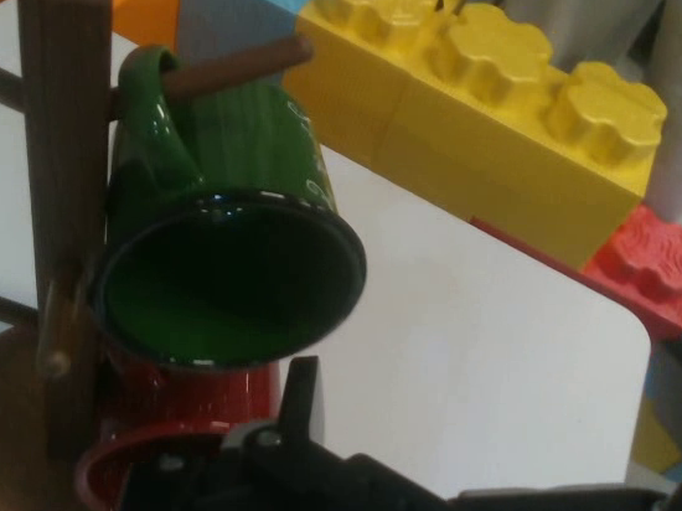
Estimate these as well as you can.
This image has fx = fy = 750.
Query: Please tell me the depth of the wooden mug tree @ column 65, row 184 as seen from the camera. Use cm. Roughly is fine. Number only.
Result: 24
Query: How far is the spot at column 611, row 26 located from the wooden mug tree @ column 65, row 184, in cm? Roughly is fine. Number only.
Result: 91
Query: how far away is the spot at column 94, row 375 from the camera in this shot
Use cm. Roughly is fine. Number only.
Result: 34
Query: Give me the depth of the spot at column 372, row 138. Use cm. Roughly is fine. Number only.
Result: 94
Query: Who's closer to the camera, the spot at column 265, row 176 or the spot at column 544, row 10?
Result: spot at column 265, row 176
